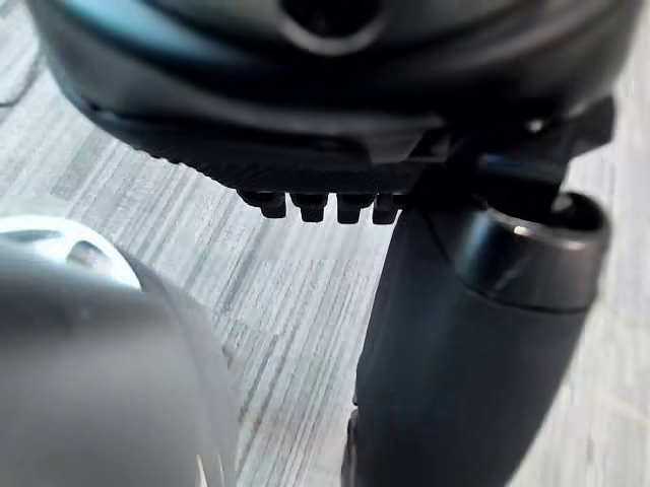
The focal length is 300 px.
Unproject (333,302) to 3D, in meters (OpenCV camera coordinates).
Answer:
(-0.008, 0.087, 0.580)

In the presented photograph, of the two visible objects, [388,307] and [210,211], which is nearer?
[388,307]

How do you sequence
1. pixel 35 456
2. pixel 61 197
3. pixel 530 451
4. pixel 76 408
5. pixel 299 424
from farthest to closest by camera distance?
pixel 530 451
pixel 299 424
pixel 61 197
pixel 76 408
pixel 35 456

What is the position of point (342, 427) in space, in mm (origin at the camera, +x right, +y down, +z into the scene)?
(9, 313, 553)

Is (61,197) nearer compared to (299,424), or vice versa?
(61,197)

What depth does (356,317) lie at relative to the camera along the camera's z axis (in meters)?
0.596

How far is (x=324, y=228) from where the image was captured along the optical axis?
59.3 centimetres

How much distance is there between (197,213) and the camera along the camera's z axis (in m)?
0.503

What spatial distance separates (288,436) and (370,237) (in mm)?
399

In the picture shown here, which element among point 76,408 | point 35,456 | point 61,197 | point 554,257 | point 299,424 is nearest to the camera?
point 554,257

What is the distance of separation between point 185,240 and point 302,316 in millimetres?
235

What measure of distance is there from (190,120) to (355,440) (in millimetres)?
70

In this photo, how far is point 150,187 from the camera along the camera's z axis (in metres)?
0.479

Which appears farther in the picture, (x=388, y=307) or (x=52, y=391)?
(x=52, y=391)

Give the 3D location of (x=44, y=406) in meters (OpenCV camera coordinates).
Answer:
(-0.149, 0.076, 0.149)

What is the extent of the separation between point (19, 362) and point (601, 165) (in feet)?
4.926

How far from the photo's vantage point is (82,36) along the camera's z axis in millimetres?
35

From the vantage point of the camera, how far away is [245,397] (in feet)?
1.626

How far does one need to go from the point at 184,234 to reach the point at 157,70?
1.668 ft

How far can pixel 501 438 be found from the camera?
0.172 ft

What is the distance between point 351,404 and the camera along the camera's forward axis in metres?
0.566

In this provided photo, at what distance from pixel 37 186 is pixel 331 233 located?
1.489 ft

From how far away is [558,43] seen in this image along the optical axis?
0.043 meters
